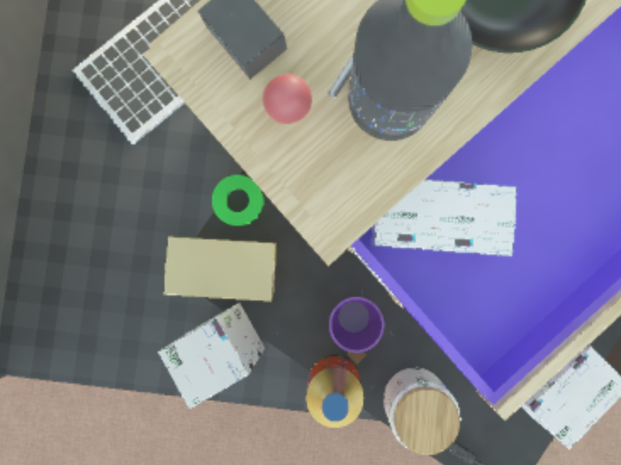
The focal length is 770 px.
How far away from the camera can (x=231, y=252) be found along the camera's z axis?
1.016m

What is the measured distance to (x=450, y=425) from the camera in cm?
90.5

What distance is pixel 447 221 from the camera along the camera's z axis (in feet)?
2.346

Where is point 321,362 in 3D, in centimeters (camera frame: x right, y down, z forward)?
(1.5, 16.6, 100.4)

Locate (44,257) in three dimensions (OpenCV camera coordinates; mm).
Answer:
(-357, 32, 1054)

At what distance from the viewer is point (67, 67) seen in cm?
105.6

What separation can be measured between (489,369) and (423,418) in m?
0.153

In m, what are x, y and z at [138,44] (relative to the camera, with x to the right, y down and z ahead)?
(-0.233, -0.254, 1.037)

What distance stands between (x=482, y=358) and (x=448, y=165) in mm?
199

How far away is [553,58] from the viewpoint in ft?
2.221

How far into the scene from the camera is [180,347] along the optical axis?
835 mm

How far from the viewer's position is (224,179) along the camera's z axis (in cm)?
102.8

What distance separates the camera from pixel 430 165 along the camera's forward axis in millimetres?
678

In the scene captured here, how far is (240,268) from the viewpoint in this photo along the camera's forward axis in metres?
1.015
